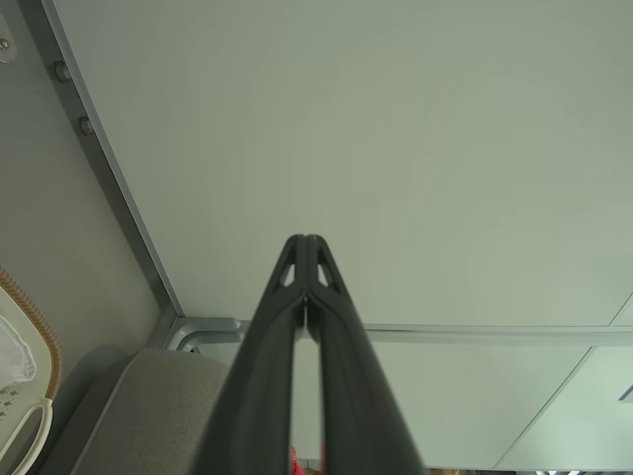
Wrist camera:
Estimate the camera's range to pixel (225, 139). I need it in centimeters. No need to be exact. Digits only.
57
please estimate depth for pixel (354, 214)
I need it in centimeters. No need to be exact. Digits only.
65
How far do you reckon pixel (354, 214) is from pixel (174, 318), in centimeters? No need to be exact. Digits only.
68
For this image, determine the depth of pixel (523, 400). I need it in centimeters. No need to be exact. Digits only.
98
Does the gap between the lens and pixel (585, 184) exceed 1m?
nope
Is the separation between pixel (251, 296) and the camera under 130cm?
yep
